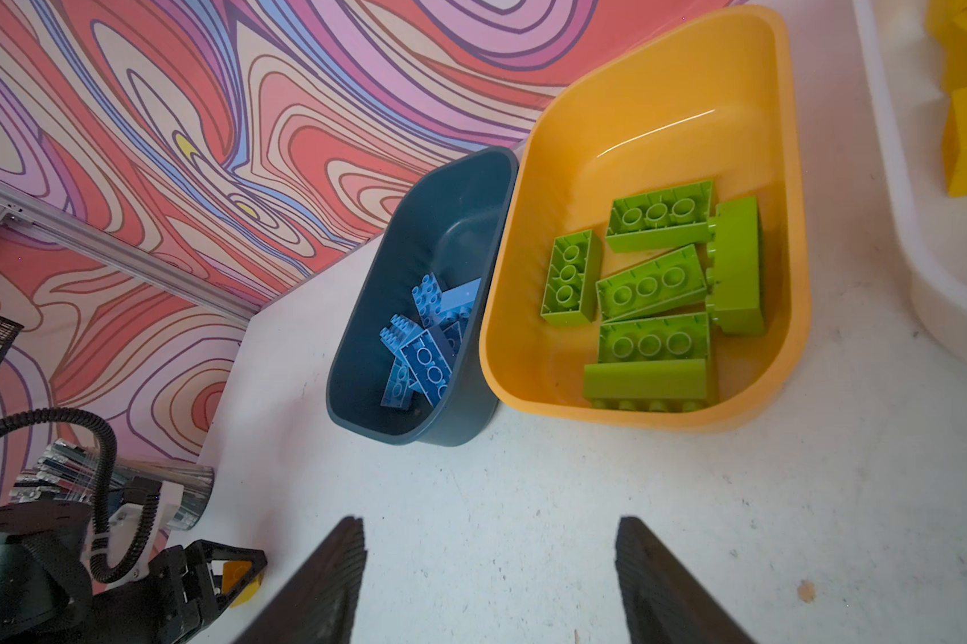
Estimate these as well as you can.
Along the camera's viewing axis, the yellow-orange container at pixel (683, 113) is twenty-nine centimetres out.
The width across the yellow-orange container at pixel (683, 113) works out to seventeen centimetres.
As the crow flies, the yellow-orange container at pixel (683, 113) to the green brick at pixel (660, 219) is ten centimetres.
